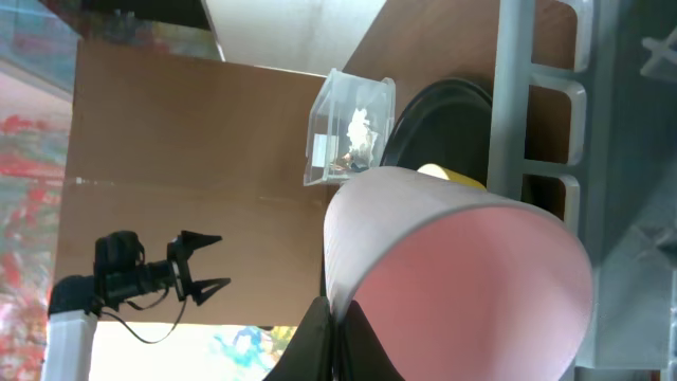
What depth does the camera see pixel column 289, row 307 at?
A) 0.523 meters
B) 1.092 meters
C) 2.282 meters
B) 1.092 meters
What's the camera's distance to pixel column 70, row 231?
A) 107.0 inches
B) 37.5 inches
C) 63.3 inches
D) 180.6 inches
B) 37.5 inches
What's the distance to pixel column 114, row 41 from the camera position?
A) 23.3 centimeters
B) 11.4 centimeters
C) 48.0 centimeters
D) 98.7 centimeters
D) 98.7 centimeters
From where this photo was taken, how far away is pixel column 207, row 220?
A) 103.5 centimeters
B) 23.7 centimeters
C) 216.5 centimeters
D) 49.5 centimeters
A) 103.5 centimeters
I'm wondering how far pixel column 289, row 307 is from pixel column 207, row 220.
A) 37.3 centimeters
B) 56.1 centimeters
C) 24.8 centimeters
A) 37.3 centimeters
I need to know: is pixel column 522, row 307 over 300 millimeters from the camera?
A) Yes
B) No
B) No
